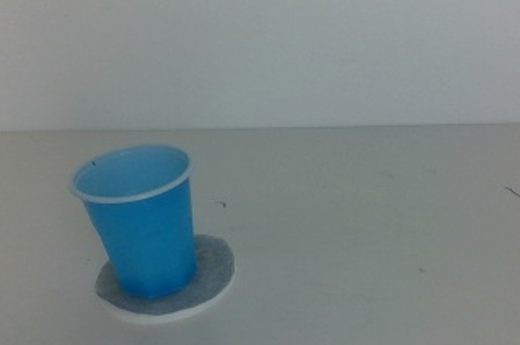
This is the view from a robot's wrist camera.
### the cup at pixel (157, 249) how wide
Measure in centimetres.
5.5 cm

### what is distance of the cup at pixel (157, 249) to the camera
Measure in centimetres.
42.3 cm

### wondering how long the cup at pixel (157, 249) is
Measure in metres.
0.092 m

